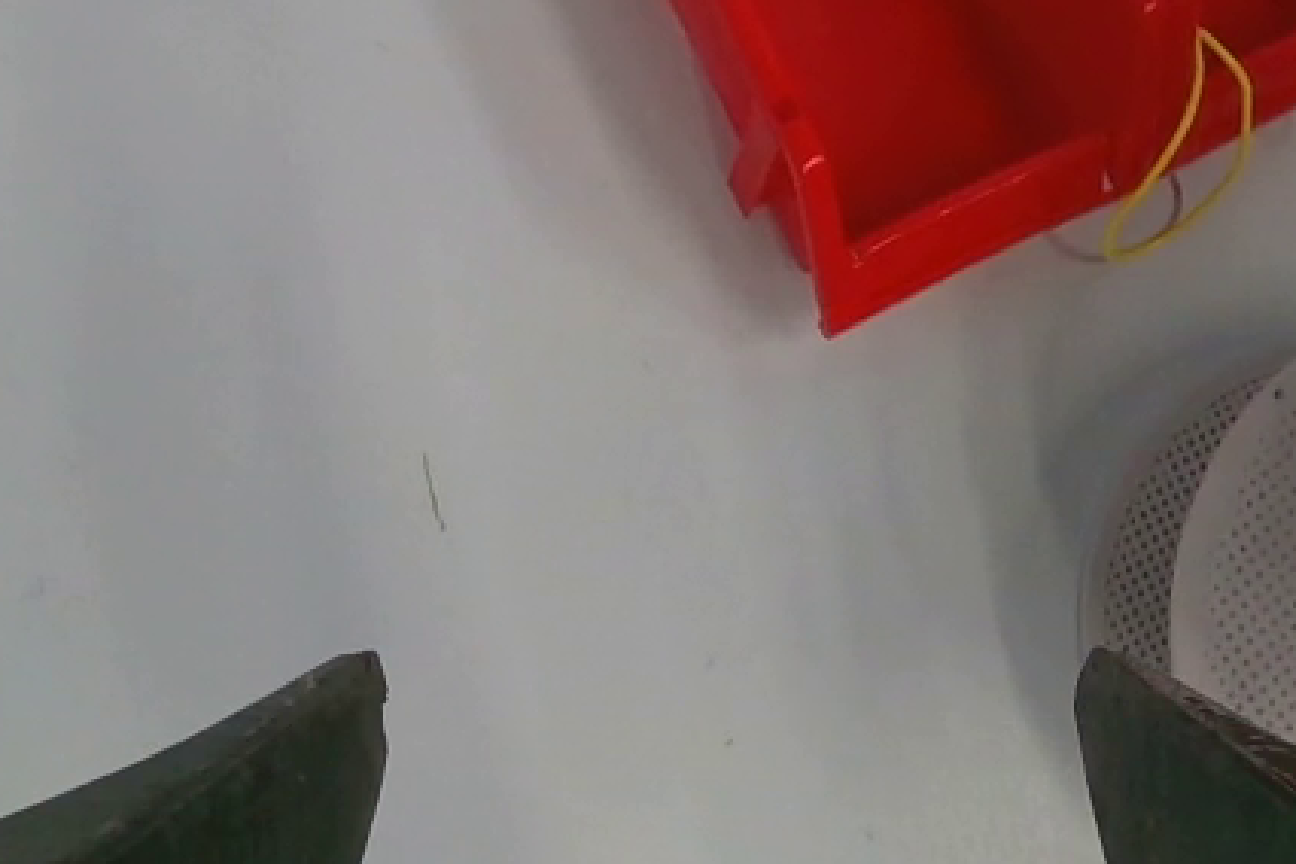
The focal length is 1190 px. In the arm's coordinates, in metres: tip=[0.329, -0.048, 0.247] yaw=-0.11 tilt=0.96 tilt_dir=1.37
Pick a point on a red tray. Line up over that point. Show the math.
Red tray: pixel (938, 4)
Spot straight below the gripper: (647, 642)
Offset right in the image ≈ 0.098 m
Offset up in the image ≈ 0.215 m
Image right, in the arm's axes = (cos(yaw), sin(yaw)) = (cos(-0.11), sin(-0.11)) = (0.994, -0.110)
Image up, in the arm's axes = (-sin(yaw), cos(yaw)) = (0.110, 0.994)
Move = offset right × image right + offset up × image up = 0.098 × (0.994, -0.110) + 0.215 × (0.110, 0.994) = (0.121, 0.203) m
New position = tip + move = (0.329, -0.048) + (0.121, 0.203) = (0.450, 0.155) m
Length of the move = √(0.121² + 0.203²) = 0.236 m
Lined up already (within 0.02 m)? 0.236 ≥ 0.02, so no
